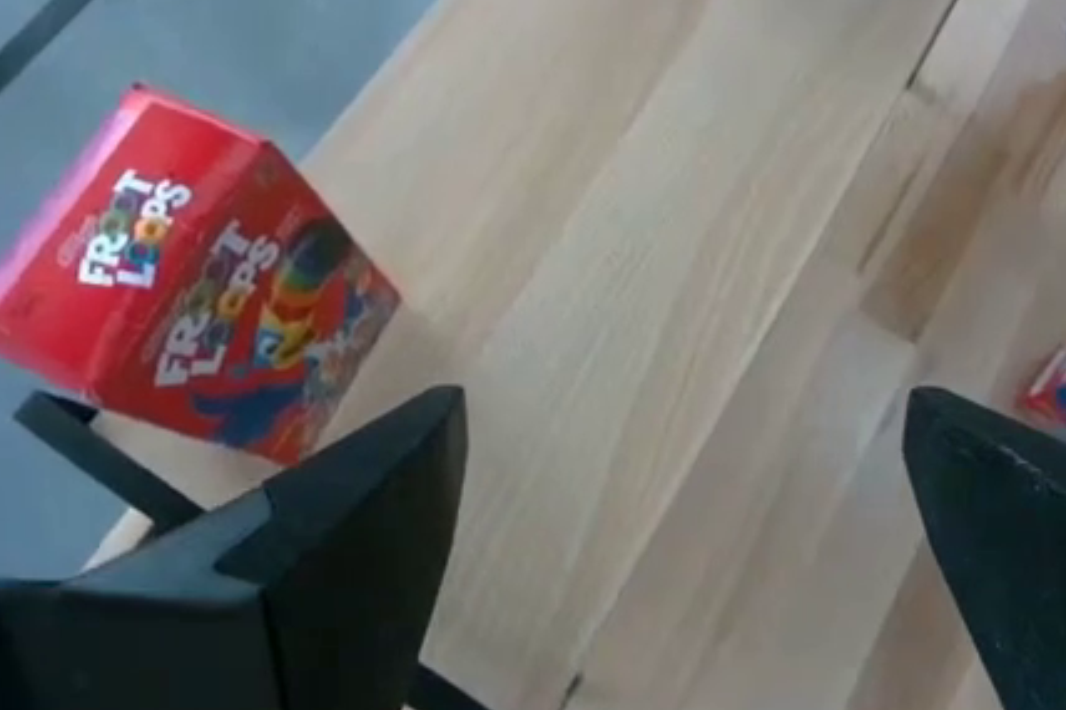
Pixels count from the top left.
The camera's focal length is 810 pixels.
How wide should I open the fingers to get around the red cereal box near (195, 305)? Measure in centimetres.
7.3 centimetres

